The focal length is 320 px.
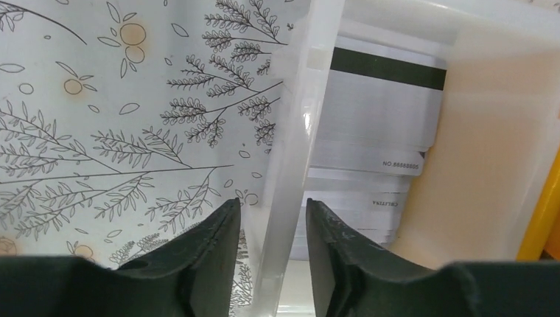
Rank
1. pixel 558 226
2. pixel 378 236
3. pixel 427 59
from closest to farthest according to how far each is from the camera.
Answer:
pixel 558 226
pixel 427 59
pixel 378 236

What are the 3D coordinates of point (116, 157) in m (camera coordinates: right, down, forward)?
(-0.093, -0.001, 0.179)

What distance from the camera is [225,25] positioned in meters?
0.174

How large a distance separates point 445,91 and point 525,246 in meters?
0.097

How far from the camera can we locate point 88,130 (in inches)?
6.82

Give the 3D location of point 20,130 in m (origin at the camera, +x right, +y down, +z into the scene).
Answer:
(-0.139, -0.015, 0.167)

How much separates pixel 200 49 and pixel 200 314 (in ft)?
0.476

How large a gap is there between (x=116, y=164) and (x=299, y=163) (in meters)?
0.119

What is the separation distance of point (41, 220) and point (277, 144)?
14.3cm

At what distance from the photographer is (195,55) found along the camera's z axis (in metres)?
0.175

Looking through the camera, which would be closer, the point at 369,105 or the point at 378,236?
the point at 369,105

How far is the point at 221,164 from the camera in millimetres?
191

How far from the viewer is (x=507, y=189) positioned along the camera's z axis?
14.7 centimetres

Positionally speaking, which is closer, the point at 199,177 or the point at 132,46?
the point at 132,46

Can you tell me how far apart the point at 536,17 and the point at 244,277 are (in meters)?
0.203

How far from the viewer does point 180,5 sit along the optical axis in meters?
0.168

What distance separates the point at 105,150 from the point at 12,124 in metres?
0.046

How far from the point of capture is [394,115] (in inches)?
7.60

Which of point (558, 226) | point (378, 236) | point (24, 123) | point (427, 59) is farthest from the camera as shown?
point (378, 236)

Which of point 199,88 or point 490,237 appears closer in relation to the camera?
point 490,237

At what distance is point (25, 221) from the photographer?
0.178 m

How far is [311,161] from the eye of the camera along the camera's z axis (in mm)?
195

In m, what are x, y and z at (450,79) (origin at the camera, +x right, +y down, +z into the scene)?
(0.103, -0.047, 0.192)
